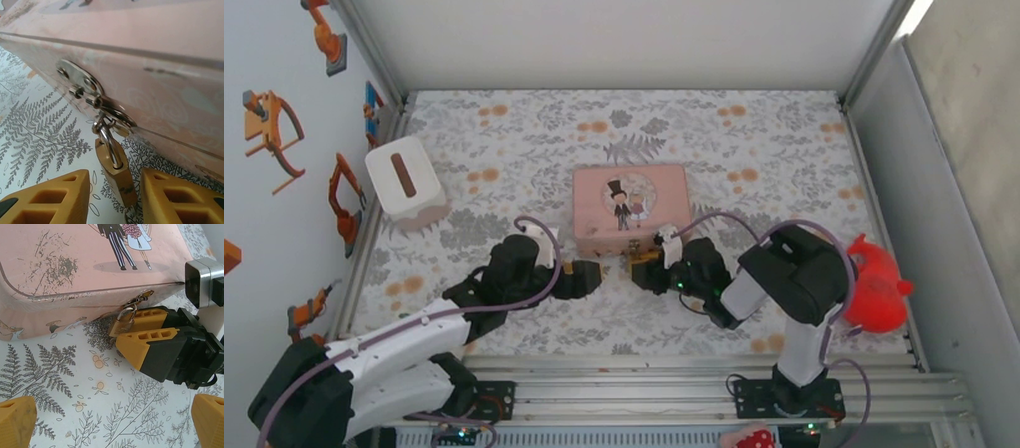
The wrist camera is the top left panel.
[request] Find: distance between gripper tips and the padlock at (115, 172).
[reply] That's about 2.0 cm.
